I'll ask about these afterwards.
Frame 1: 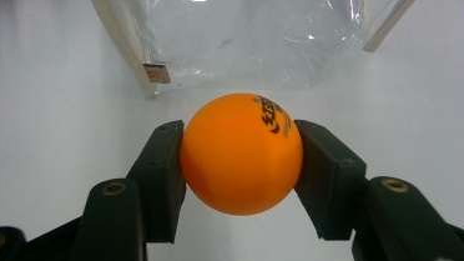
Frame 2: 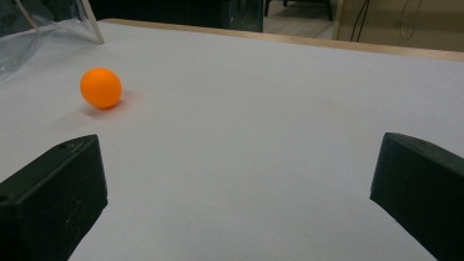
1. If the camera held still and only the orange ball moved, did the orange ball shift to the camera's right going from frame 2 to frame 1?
Yes
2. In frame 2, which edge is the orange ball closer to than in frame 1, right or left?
Left
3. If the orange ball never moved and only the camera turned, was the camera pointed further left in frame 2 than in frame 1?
No
